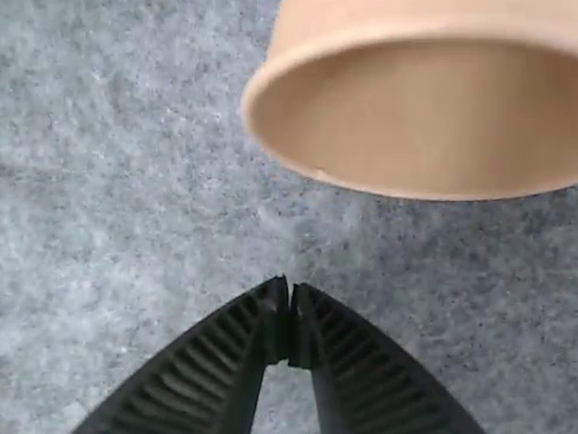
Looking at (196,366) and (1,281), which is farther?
(1,281)

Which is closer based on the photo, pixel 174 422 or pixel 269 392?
pixel 174 422

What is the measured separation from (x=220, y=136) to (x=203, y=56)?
24 mm

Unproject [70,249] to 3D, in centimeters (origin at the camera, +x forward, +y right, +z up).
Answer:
(15.2, -5.9, -0.9)

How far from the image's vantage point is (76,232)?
0.499 ft

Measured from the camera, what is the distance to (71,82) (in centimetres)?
15.9

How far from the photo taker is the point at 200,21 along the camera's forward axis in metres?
0.158

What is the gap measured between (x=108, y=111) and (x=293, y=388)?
9.2cm

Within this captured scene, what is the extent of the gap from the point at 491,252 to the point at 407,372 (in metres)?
0.058

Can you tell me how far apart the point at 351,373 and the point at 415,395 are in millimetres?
12

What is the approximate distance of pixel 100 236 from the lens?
152mm

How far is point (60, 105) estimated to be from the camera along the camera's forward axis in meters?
0.158

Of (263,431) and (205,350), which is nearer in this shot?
(205,350)

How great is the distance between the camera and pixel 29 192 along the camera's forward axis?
15.5 cm

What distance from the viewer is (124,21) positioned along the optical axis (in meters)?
0.160

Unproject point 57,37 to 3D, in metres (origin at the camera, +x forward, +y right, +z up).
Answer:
(0.161, -0.067, 0.052)

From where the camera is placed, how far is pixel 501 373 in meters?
0.137

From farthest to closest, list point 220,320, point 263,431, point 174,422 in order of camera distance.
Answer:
point 263,431 → point 220,320 → point 174,422

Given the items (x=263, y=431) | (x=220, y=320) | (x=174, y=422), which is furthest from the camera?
(x=263, y=431)

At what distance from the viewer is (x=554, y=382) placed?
0.135 m

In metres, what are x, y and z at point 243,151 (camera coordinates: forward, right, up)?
(0.152, -0.013, 0.018)

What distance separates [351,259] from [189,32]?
0.080 m

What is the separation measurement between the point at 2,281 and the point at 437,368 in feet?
0.390
